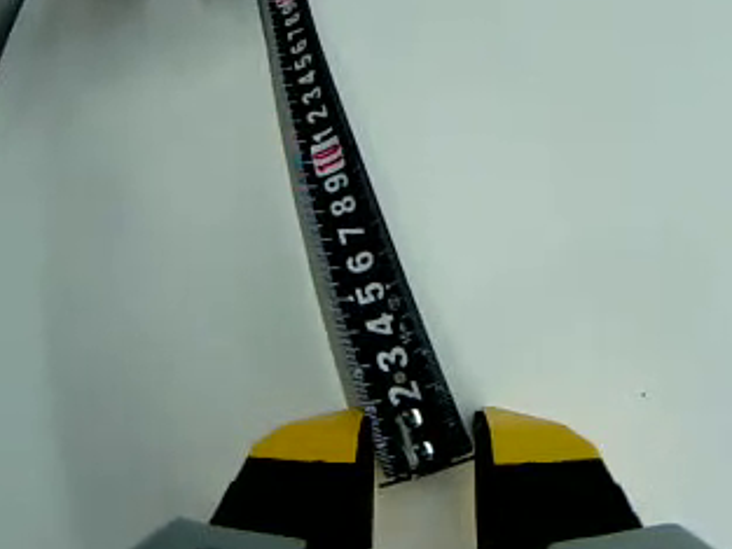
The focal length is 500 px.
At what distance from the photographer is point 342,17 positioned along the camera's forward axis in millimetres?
199

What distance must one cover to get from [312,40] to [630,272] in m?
0.15

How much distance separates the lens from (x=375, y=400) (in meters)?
0.12

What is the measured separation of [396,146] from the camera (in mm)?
169

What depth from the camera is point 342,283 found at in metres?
0.14

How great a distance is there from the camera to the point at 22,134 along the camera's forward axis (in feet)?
0.65

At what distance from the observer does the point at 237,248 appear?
0.16 metres

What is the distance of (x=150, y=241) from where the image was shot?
0.17 meters

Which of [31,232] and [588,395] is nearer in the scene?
[588,395]

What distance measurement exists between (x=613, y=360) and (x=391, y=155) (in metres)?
0.10

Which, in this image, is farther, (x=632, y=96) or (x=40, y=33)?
(x=40, y=33)

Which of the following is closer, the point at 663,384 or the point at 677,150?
the point at 663,384

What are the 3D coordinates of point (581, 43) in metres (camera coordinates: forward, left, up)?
(0.179, -0.091, 0.097)

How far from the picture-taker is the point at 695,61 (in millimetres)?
170

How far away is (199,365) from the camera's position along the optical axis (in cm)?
14.8

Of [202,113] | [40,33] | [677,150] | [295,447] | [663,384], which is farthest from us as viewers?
[40,33]

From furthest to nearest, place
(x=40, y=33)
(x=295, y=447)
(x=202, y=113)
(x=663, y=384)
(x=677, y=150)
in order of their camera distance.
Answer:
1. (x=40, y=33)
2. (x=202, y=113)
3. (x=677, y=150)
4. (x=663, y=384)
5. (x=295, y=447)

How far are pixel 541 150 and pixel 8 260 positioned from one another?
219 mm

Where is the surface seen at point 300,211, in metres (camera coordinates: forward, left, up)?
(0.164, 0.022, 0.021)

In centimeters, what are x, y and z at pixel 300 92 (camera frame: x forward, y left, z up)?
(17.2, 2.5, 6.6)

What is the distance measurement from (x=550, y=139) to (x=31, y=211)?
21.5 centimetres

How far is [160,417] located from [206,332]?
1.26 inches

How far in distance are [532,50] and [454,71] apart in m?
0.04
